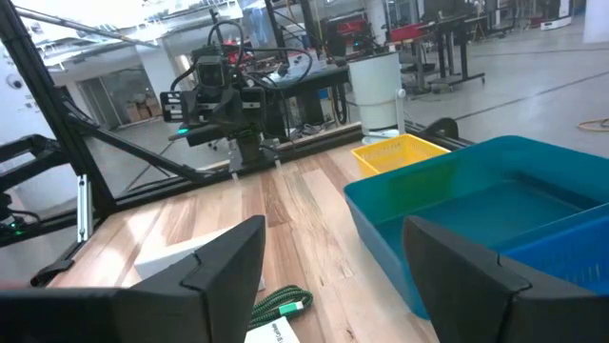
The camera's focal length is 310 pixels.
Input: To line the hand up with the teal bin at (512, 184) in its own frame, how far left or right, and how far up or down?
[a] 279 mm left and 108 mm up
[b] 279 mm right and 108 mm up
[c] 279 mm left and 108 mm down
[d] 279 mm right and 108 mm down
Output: d
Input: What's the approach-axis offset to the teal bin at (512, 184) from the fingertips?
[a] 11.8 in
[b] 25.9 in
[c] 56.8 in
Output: a
